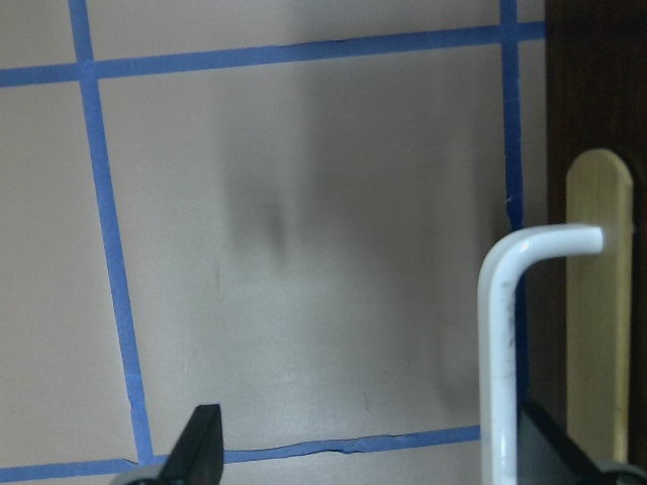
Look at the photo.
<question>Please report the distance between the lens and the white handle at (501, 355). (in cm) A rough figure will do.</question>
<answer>17 centimeters.</answer>
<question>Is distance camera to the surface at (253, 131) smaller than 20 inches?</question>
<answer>Yes.</answer>
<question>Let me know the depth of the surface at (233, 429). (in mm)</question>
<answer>296 millimeters.</answer>
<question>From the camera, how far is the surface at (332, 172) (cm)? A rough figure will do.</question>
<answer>28 centimeters.</answer>
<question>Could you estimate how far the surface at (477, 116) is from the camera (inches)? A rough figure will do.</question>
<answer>11 inches.</answer>
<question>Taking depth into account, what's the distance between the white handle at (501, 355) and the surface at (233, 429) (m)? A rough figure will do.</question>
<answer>0.19 meters.</answer>
